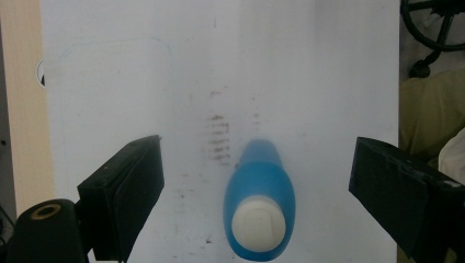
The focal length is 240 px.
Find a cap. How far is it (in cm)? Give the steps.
Pixel: (258, 223)
Opposite edges: (231, 223), (285, 223)
Size in the image = 285 − 231 = 54 px
Actual size ≈ 3.2 cm
Distance from the camera = focal length × actual size / size in the image = 240 × 3.2 / 54 = 14.2 cm
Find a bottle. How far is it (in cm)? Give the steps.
Pixel: (259, 186)
Opposite edges: (224, 197), (295, 203)
Size in the image = √((295 − 224)² + (203 − 197)²) = 71 px
Actual size ≈ 5.1 cm
Distance from the camera = focal length × actual size / size in the image = 240 × 5.1 / 71 = 17.2 cm
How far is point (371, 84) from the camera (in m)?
0.31
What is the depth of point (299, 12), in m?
0.31
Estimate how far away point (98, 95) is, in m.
0.35
